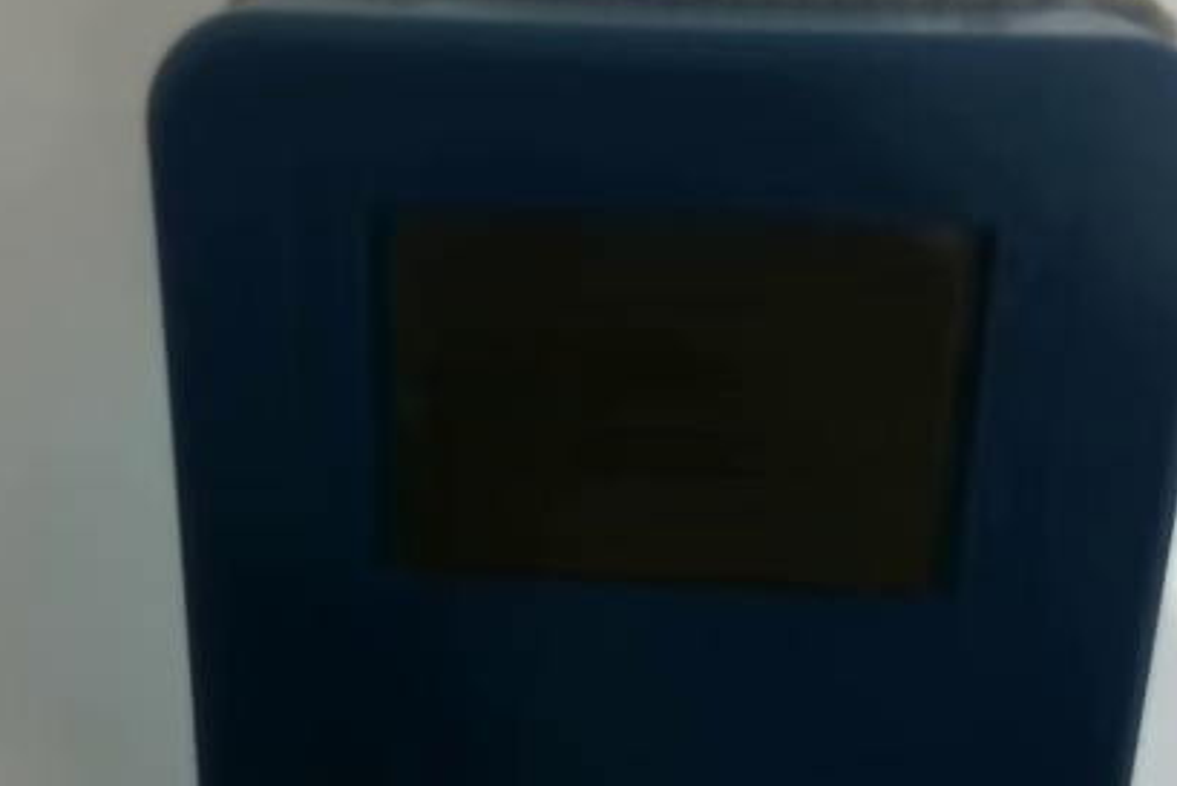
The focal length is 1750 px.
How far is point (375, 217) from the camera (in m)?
0.088
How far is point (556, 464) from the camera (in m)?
0.091
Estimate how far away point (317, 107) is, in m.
0.086
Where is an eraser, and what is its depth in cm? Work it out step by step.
Location: (680, 617)
Endpoints: (185, 593), (1161, 593)
Span in the image = 1161 − 185 = 976 px
Physical span ≈ 5.3 cm
Distance = focal length × physical span ÷ span in the image = 1750 × 5.3 ÷ 976 = 9.5 cm
